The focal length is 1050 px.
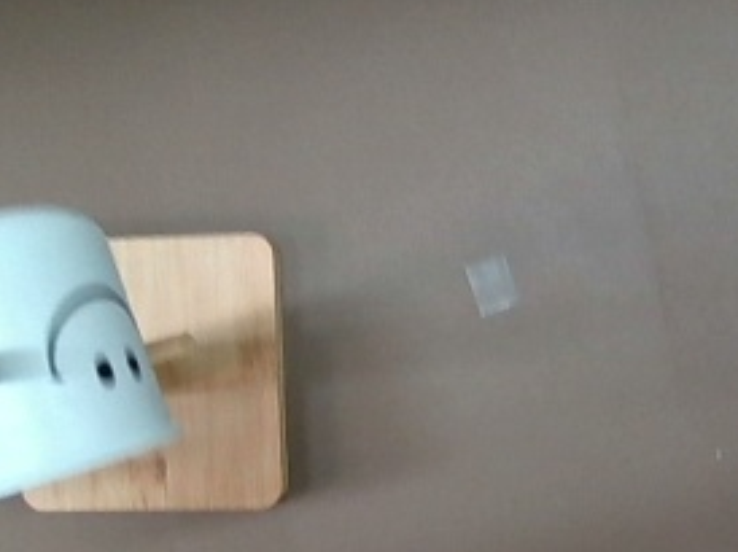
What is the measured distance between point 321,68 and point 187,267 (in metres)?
0.14

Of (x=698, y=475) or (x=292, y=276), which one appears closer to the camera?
(x=698, y=475)

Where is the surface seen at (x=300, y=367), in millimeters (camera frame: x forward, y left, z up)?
(627, 40, -55)

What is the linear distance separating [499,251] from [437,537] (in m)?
0.17

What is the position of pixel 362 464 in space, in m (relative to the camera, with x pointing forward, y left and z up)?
(0.615, 0.004, -0.111)

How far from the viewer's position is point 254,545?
2.056 feet

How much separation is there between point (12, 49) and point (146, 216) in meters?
0.13

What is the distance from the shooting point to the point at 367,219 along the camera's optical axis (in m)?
0.62

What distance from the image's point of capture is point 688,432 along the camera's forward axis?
574 millimetres

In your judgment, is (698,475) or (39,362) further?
(698,475)

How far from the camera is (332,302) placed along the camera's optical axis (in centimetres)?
62.5

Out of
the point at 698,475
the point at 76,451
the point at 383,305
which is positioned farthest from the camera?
the point at 383,305

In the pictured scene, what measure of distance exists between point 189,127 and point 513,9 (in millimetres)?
201

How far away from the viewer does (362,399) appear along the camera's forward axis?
24.31 inches

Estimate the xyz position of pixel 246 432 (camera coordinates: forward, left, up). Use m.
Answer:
(0.622, 0.071, -0.092)

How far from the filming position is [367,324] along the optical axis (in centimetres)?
62.0

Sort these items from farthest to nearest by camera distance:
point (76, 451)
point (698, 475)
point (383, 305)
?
point (383, 305) > point (698, 475) > point (76, 451)

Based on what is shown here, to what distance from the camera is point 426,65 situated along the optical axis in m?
0.62

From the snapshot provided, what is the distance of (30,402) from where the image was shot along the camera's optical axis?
34.3 cm

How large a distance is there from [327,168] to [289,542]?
222mm

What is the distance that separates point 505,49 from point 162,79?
202mm

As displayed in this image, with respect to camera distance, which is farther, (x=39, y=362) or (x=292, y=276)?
(x=292, y=276)

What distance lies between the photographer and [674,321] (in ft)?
1.90
